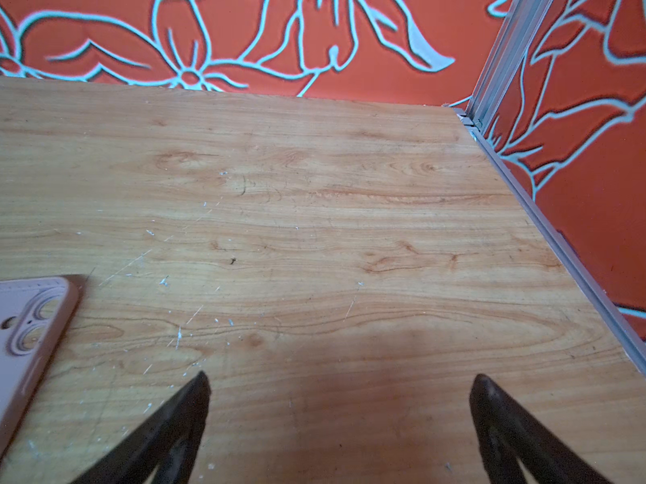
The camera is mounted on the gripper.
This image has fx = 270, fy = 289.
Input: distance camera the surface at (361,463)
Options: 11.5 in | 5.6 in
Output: 5.6 in
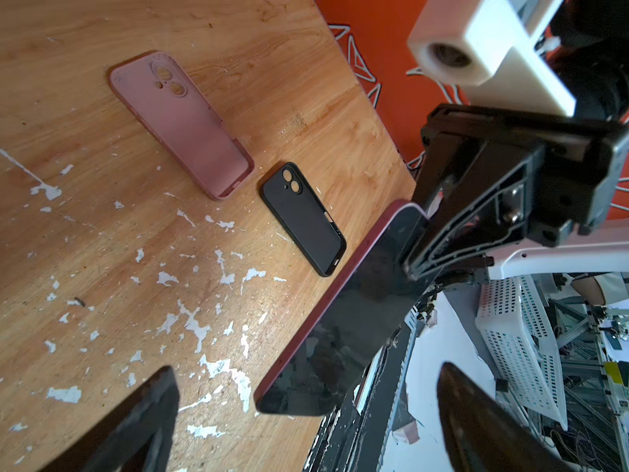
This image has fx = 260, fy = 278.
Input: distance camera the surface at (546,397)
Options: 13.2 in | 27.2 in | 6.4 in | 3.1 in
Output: 27.2 in
